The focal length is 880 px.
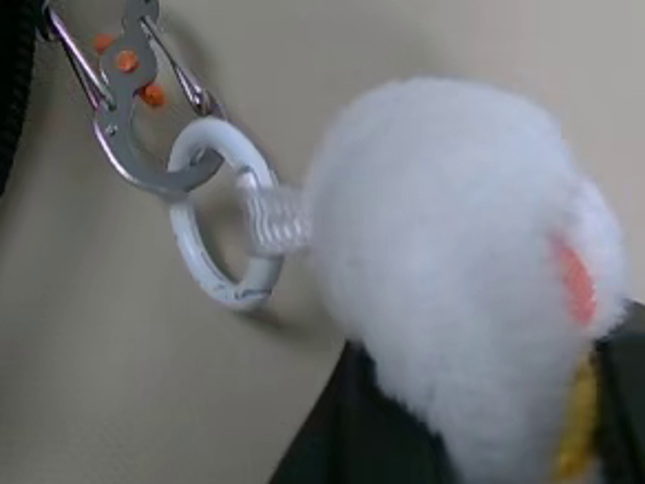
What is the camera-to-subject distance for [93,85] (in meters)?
0.10

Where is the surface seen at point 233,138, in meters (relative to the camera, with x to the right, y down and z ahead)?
(-0.010, -0.012, 0.103)

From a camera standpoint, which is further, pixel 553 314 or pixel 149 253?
pixel 149 253

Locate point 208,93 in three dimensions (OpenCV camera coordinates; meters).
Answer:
(-0.014, -0.019, 0.111)

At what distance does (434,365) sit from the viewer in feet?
0.22

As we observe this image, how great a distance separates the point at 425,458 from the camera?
0.06m

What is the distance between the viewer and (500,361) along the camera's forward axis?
0.07 meters

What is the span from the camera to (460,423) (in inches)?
2.64

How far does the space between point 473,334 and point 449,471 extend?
1.1 centimetres

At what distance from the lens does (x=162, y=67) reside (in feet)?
0.36

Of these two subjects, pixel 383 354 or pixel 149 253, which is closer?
pixel 383 354

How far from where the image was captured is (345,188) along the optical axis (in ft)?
0.25

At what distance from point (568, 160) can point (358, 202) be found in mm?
19

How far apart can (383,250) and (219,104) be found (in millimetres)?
48

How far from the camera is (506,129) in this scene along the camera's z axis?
0.07 metres

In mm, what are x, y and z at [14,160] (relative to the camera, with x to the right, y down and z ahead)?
(-35, -9, 104)

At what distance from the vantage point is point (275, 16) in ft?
0.39

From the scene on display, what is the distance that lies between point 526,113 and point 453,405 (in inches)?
1.11

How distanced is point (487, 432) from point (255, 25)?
7.0cm
